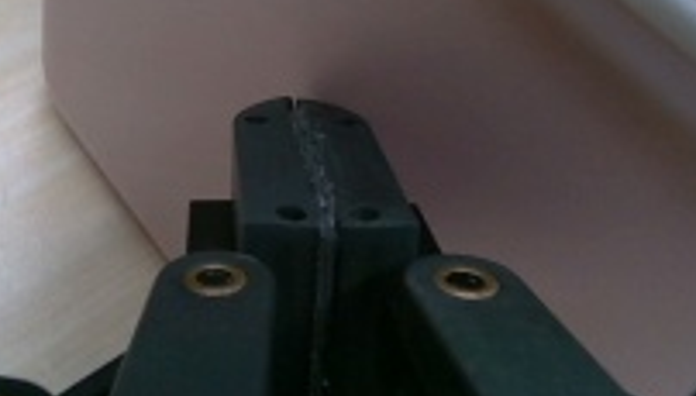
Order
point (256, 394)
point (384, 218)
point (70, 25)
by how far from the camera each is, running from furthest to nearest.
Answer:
1. point (70, 25)
2. point (384, 218)
3. point (256, 394)

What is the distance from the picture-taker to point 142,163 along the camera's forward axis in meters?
0.166

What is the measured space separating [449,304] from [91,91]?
12.1 centimetres

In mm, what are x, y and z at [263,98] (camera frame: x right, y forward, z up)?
(-14, 118, 16)

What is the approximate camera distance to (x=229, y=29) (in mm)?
116

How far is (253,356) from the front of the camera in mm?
64

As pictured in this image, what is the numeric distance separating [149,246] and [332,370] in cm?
9.9

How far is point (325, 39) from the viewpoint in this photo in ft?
0.316

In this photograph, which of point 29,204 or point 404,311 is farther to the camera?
point 29,204

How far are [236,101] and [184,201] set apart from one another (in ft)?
0.137

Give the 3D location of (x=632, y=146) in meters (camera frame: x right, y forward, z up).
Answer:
(0.027, 0.077, 0.005)

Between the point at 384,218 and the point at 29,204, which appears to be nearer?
the point at 384,218

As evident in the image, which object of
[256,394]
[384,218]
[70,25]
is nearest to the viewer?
[256,394]

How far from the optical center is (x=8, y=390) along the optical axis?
0.201 feet

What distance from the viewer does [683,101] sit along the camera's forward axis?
0.072 m

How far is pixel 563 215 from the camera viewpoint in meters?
0.087

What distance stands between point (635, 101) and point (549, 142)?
1.1 cm

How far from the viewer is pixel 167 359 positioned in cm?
6.3

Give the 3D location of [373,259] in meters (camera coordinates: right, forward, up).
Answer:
(0.002, 0.082, -0.006)

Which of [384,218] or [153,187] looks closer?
[384,218]

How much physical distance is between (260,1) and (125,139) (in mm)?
74

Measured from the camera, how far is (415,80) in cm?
9.1

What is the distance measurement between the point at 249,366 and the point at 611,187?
0.139 ft
